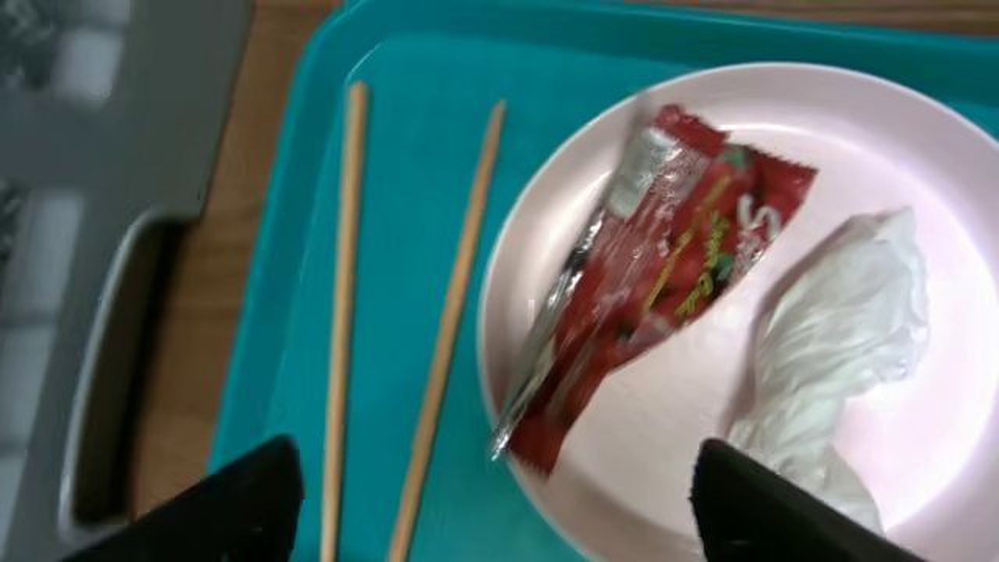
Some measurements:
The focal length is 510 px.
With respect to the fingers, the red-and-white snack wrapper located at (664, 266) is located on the right.
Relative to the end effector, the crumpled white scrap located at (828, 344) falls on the right.
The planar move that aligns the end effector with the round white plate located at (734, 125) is 82 mm to the right and 47 mm up.
